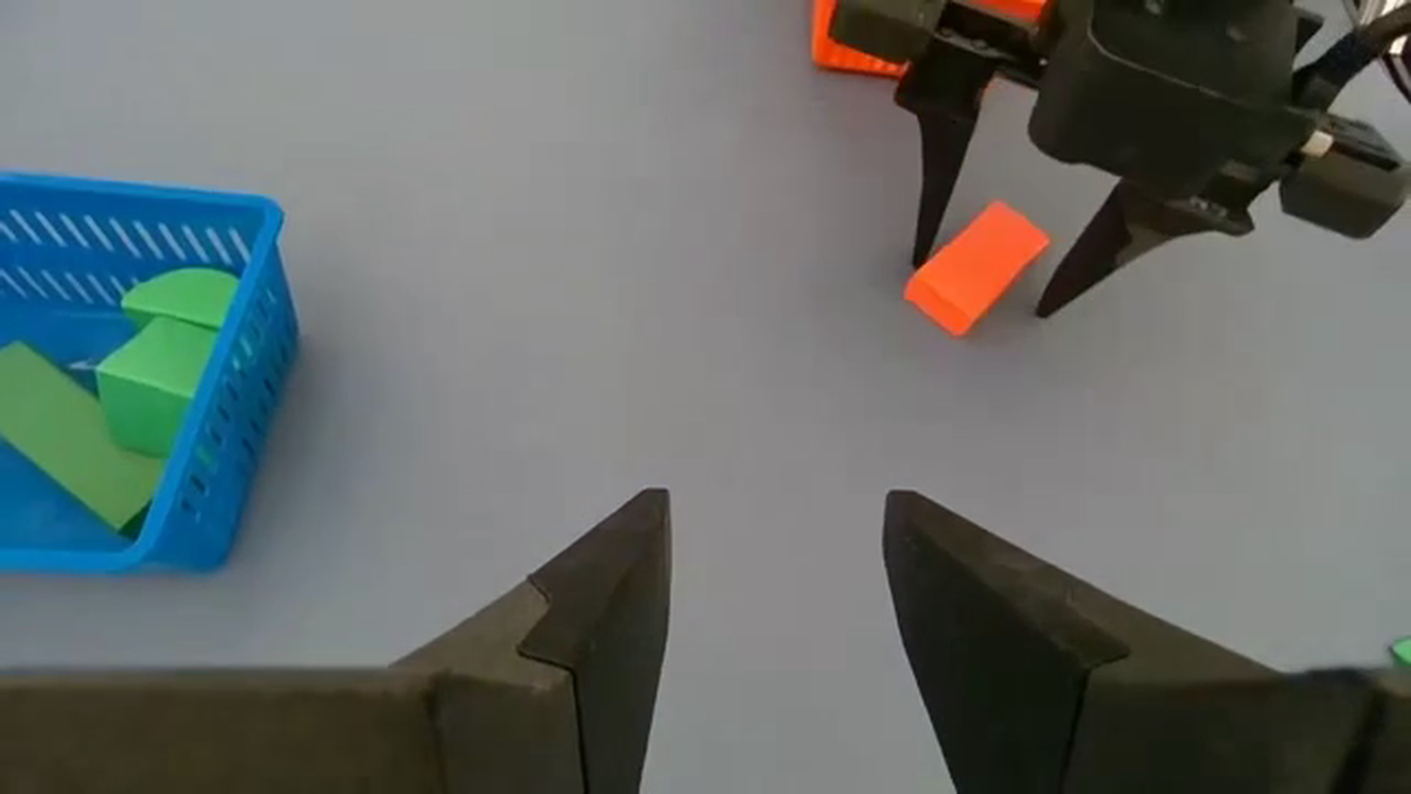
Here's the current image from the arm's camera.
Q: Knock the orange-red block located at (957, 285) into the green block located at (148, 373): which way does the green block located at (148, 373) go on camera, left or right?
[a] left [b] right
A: a
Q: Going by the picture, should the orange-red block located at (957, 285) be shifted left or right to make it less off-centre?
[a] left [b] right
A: a
